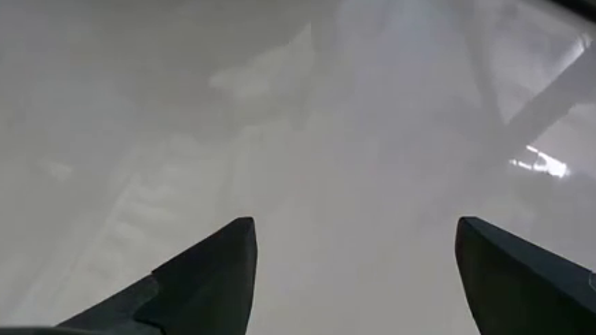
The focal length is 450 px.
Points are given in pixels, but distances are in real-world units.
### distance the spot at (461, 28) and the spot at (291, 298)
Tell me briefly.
Estimated: 326 millimetres.

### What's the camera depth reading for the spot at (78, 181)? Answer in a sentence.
The depth is 216 millimetres.

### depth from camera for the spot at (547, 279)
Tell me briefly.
Depth: 70 millimetres.

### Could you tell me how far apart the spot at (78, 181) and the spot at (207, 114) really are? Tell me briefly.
roughly 82 millimetres

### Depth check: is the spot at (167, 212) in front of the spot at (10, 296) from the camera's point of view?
No

